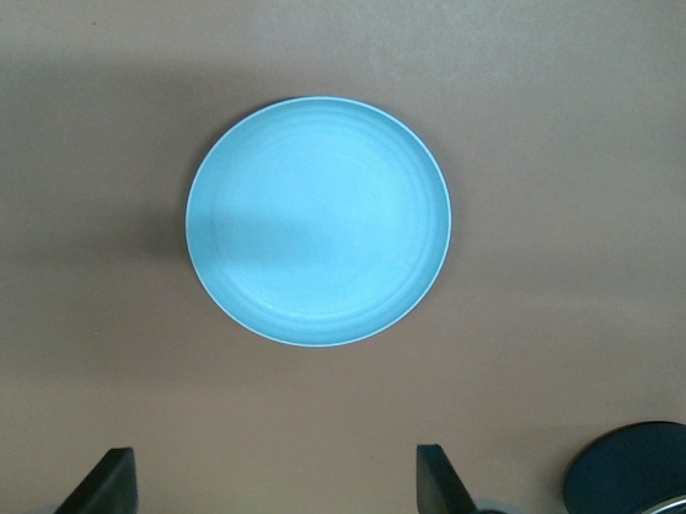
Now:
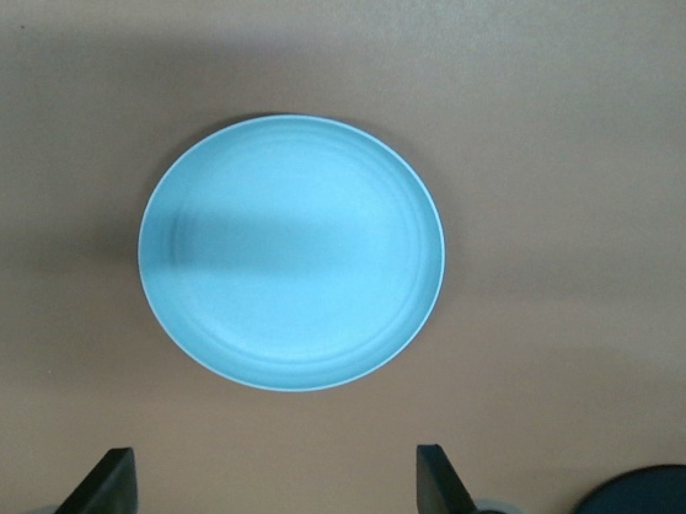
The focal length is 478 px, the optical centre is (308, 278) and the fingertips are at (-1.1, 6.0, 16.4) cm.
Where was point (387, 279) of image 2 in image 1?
[400, 244]
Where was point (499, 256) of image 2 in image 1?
[499, 224]
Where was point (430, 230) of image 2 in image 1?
[438, 199]
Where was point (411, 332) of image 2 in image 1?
[420, 293]
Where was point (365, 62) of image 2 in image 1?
[382, 53]
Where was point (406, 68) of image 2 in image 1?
[417, 58]
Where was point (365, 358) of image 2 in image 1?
[379, 317]
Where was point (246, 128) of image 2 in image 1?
[273, 112]
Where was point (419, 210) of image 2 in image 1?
[429, 181]
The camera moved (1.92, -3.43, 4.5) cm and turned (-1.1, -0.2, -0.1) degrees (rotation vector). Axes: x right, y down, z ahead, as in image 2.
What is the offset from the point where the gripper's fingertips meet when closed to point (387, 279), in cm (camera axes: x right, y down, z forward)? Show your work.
Same point in image 1: (400, 244)
Lens distortion: small
Without the rotation = (400, 244) rotated by (1.1, 0.2, 0.1) degrees = (402, 235)
Disparity in y = 235 - 279 = -44 px
Pixels from centre = 235 - 278 = -43 px
Depth = (focal length * move down - pixels from centre * move ahead) / disparity = (478 * (-3.43) - (-43) * 4.5) / (-44) = (-1639.54 - (-193.5)) / (-44) = -1446.04 / (-44) = 32.9 cm
Right of the camera = (x - centre x) * depth / focal length = (387 - 308) * 32.9 / 478 = 5.4 cm
Down from the camera = (y - centre y) * depth / focal length = (279 - 278) * 32.9 / 478 = 0.1 cm
From the fingertips = (right, down, depth) - fingertips = (5.4, 0.1, 32.9) - (-1.1, 6.0, 16.4) = (6.5, -5.9, 16.5) cm
Between the fingers? no
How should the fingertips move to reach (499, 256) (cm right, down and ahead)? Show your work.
Same point in image 1: (499, 224)
Lens distortion: small
Without the rotation = (499, 224) rotated by (1.1, 0.2, 0.1) degrees = (501, 215)
Disparity in y = 215 - 256 = -41 px
Pixels from centre = 215 - 278 = -63 px
Depth = (focal length * move down - pixels from centre * move ahead) / disparity = (478 * (-3.43) - (-63) * 4.5) / (-41) = (-1639.54 - (-283.5)) / (-41) = -1356.04 / (-41) = 33.1 cm
Right of the camera = (x - centre x) * depth / focal length = (499 - 308) * 33.1 / 478 = 13.2 cm
Down from the camera = (y - centre y) * depth / focal length = (256 - 278) * 33.1 / 478 = -1.5 cm
From the fingertips = (right, down, depth) - fingertips = (13.2, -1.5, 33.1) - (-1.1, 6.0, 16.4) = (14.3, -7.5, 16.7) cm
Between the fingers? no
